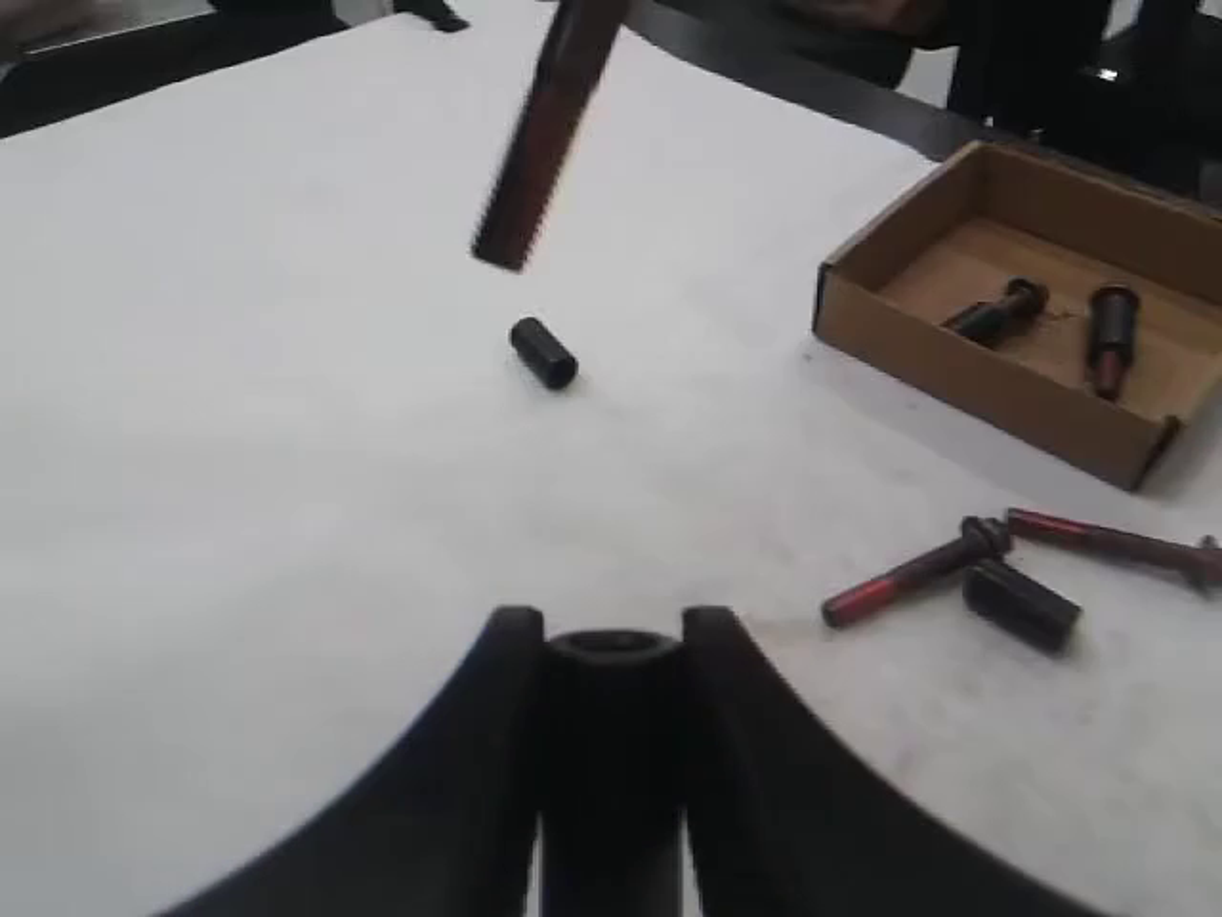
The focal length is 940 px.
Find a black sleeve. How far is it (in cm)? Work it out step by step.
Pixel: (611, 765)
Opposite edges: (543, 772), (682, 772)
Apparent span = 682 - 543 = 139 px
Actual span ≈ 1.6 cm
Distance = focal length × actual span / apparent span = 940 × 1.6 / 139 = 10.8 cm
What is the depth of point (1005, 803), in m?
0.283
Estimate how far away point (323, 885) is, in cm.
6.3
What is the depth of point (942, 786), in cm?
28.7
